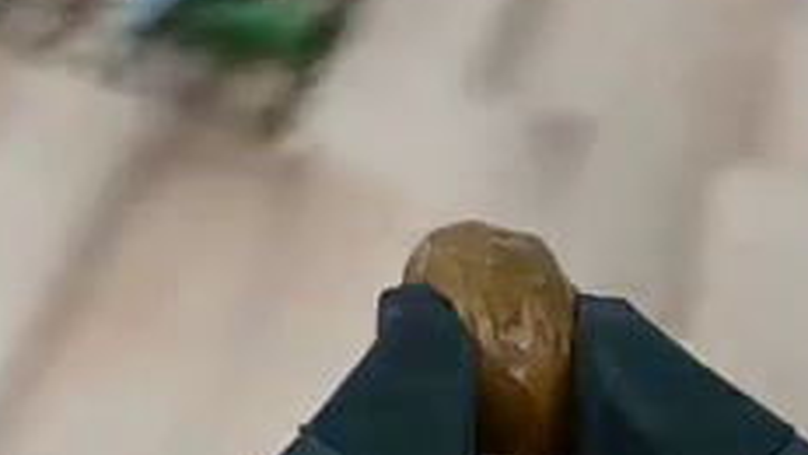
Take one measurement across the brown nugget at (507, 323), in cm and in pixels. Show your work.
True size: about 2.4 cm
Edges: (463, 222), (564, 453)
Size in the image = sqrt((564 - 463)^2 + (453 - 222)^2) = 252 px
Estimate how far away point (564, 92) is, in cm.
38.1
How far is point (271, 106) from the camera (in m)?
0.372
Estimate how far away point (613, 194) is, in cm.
35.5
